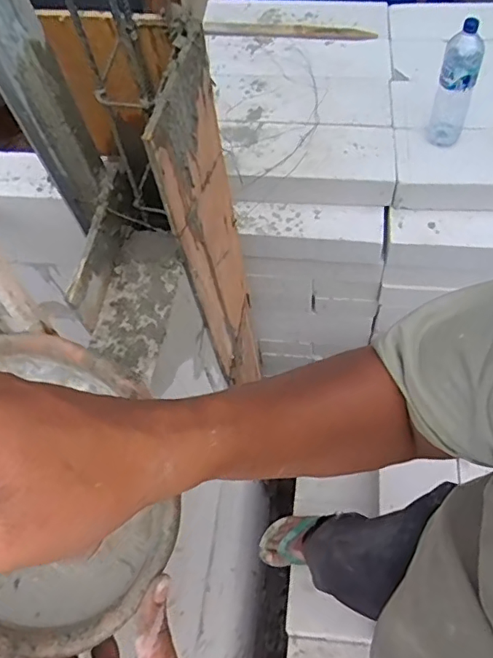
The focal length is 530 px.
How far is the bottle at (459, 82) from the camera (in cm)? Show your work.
Edge pixels: (473, 16), (441, 147)
Physical size ≈ 33.1 cm
Size in the image = √((473 − 441)² + (147 − 16)²) = 135 px
Depth = focal length × physical size ÷ size in the image = 530 × 33.1 ÷ 135 = 129.9 cm
